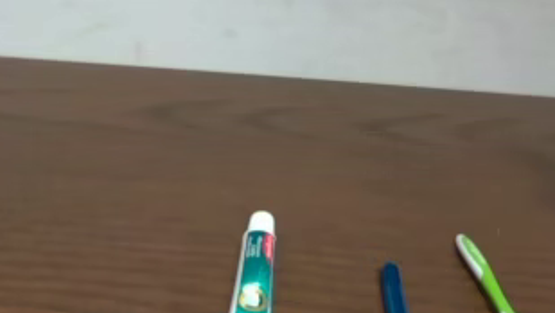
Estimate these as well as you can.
(1) Pixel x=51, y=175 vs pixel x=489, y=288, which is nearer the lens?
Options: pixel x=51, y=175 | pixel x=489, y=288
Solution: pixel x=489, y=288
(2) which of pixel x=234, y=290 and pixel x=193, y=2 does the camera see from farther away
Options: pixel x=234, y=290 | pixel x=193, y=2
Solution: pixel x=193, y=2
(3) Who's closer to the camera, pixel x=446, y=117 or pixel x=259, y=258?
Options: pixel x=259, y=258 | pixel x=446, y=117
Solution: pixel x=259, y=258
(4) What is the depth value of pixel x=379, y=249?
Options: 636mm | 392mm
Solution: 392mm
(5) Estimate the distance that separates pixel x=489, y=288 and pixel x=379, y=249.
Options: 75mm | 124mm
Solution: 75mm
(6) What's the straight distance from pixel x=193, y=2 over to pixel x=259, y=258?
Options: 125mm | 319mm | 79mm | 200mm
Solution: 319mm
